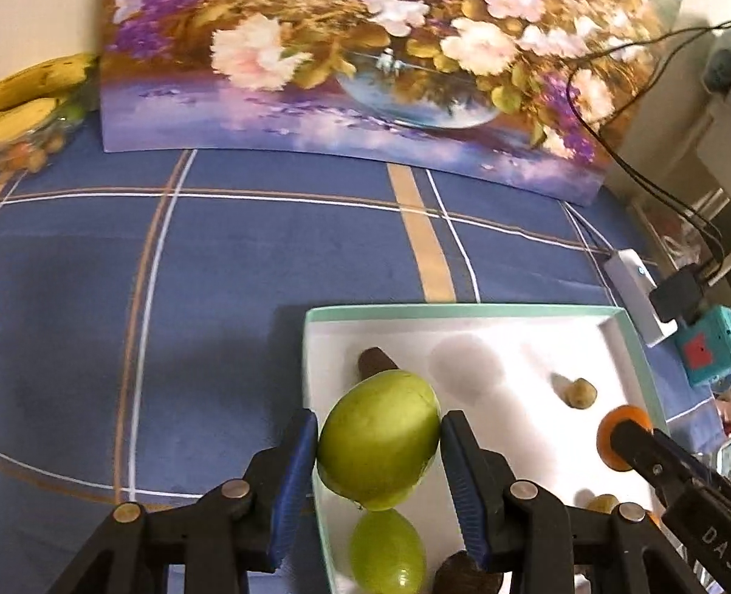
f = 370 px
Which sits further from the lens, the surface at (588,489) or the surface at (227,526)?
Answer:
The surface at (588,489) is farther.
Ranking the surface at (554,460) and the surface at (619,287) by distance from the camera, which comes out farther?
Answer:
The surface at (619,287), by depth.
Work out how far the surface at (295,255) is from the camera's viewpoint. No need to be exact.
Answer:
264 millimeters from the camera.
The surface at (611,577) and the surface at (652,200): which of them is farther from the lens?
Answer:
My answer is the surface at (652,200).
